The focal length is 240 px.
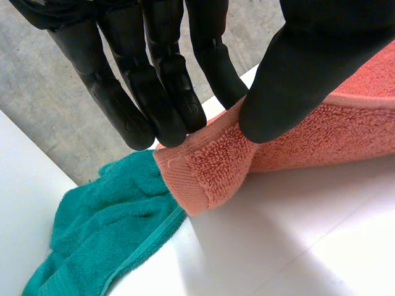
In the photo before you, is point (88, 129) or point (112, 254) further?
point (88, 129)

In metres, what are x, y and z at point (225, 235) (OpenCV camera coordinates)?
(0.025, 0.078, 0.222)

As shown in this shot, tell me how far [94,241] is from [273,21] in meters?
0.694

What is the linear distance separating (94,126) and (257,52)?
0.487 m

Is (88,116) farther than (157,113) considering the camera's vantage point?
Yes

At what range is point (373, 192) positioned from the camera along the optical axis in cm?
17.3

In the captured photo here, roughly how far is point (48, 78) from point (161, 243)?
1.637 feet

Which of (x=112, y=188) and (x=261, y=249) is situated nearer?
(x=261, y=249)

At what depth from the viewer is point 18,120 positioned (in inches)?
21.90

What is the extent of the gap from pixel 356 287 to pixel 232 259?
0.088m

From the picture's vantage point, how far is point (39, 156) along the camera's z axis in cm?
55.7

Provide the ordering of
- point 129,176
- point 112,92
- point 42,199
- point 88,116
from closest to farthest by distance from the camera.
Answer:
point 112,92, point 129,176, point 42,199, point 88,116

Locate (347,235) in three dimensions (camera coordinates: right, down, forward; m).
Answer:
(0.101, 0.057, 0.161)

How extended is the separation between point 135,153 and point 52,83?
0.338 m

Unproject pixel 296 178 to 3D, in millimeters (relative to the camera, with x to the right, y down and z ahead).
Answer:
(90, 26, 221)

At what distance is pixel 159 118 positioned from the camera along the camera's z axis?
0.118 metres

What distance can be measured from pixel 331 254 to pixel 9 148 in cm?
56.8

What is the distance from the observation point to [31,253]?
1.152 ft

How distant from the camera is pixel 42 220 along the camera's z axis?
0.417 m

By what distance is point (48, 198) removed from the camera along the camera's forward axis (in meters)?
0.473

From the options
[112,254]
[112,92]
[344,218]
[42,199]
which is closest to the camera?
[112,92]

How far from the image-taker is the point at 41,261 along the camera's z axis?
357 millimetres

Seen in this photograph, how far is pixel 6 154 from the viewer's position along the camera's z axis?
0.452 m
